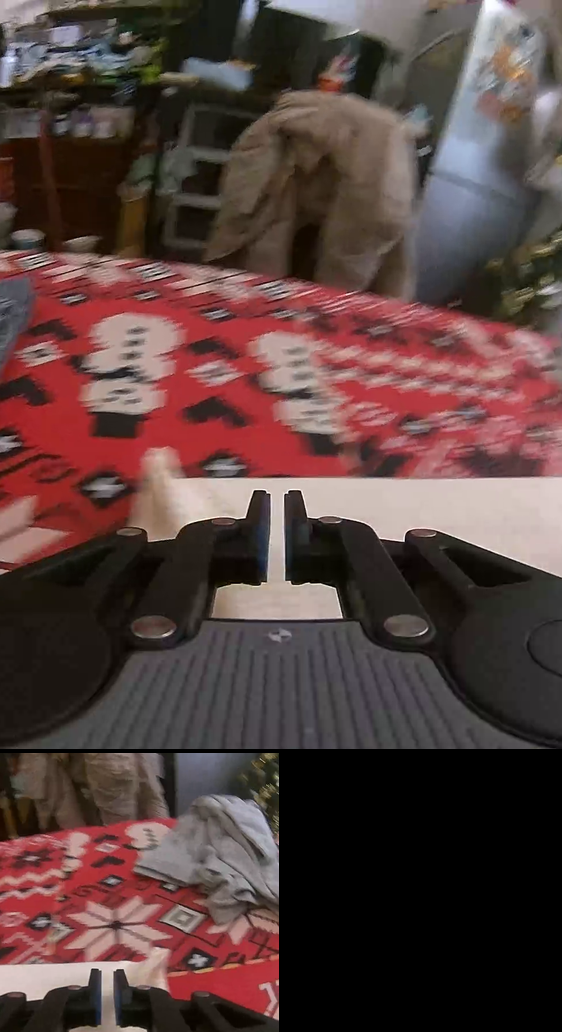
please estimate depth for the crumpled grey garment seen at [231, 860]

approx. 27.9 centimeters

distance from the crumpled grey garment seen at [231, 860] to pixel [244, 954]?

approx. 10.8 centimeters

How much distance separates the camera from pixel [118, 781]?

approx. 90.9 centimeters

What depth does the camera see pixel [26, 806] at?

approx. 156.7 centimeters

From where this photo was taken, how far away is pixel [7, 791]?

approx. 135.8 centimeters

Distance of pixel [147, 878] from the lens?

approx. 31.1 centimeters

